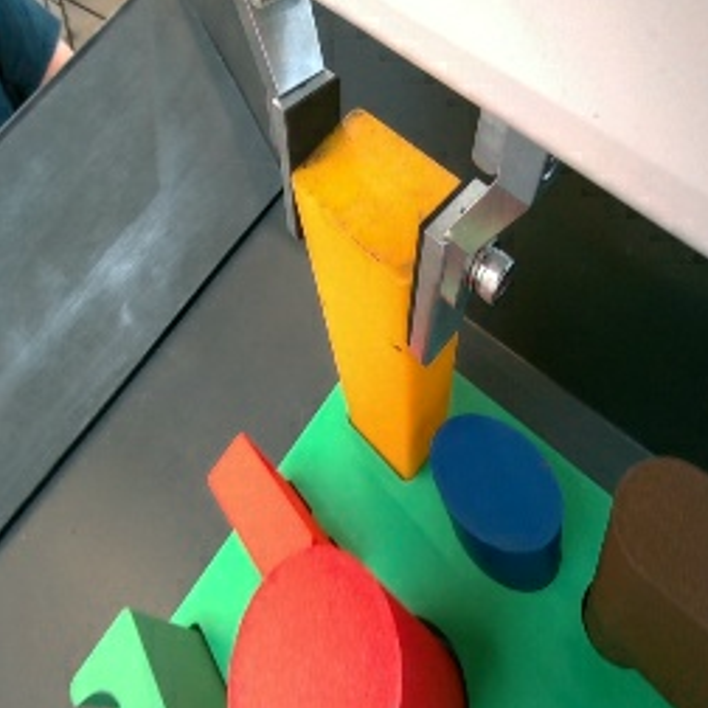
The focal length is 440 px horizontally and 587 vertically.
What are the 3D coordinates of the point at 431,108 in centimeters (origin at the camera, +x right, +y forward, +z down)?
(4.8, 27.1, -11.4)

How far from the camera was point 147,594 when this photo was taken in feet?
1.05

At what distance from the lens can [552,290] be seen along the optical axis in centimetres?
25.4

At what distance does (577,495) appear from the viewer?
0.20 meters

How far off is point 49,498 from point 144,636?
28.1 cm

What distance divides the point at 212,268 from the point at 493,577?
35.0 centimetres

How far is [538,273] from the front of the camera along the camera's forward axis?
0.845 feet

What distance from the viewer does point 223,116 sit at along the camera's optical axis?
450mm

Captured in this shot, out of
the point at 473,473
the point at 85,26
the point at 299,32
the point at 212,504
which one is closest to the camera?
the point at 299,32

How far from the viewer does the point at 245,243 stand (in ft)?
1.47

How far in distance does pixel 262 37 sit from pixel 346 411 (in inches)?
6.35

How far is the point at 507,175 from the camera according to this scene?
9.7cm

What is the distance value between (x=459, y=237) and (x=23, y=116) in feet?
1.61

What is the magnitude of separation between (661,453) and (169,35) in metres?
0.50

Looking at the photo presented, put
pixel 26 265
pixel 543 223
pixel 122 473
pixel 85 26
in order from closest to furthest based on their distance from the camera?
pixel 543 223
pixel 122 473
pixel 26 265
pixel 85 26

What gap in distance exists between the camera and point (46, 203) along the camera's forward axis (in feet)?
1.36

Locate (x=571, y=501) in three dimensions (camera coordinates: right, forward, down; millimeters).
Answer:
(102, 205, 52)

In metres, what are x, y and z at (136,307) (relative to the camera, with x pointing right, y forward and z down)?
(-0.214, 0.426, -0.034)

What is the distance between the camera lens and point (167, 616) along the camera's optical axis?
30.8cm

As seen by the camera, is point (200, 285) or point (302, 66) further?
point (200, 285)

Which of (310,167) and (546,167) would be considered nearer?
(546,167)

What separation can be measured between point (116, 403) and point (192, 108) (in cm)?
23.6

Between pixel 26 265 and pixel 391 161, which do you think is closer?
pixel 391 161
